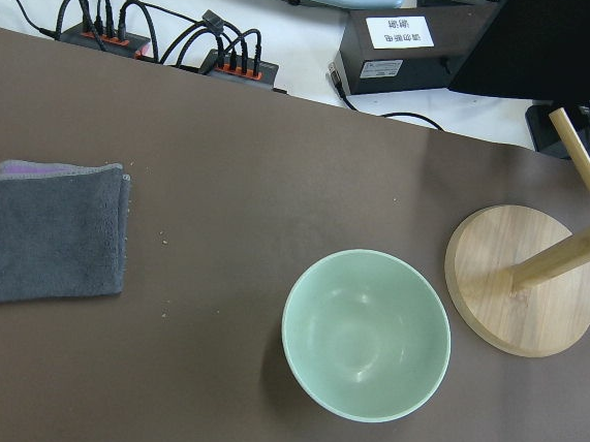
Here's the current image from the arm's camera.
Grasp planning: width of the pale-green bowl?
[A] 0.068 m
[B] 0.505 m
[C] 0.133 m
[D] 0.259 m
[C] 0.133 m
In this picture, how far from the camera is the pale-green bowl?
[A] 0.231 m
[B] 0.418 m
[B] 0.418 m
How much is the distance from the wooden stand at pixel (522, 281) to the pale-green bowl at pixel (366, 328)?
[A] 0.154 m
[B] 0.085 m
[A] 0.154 m
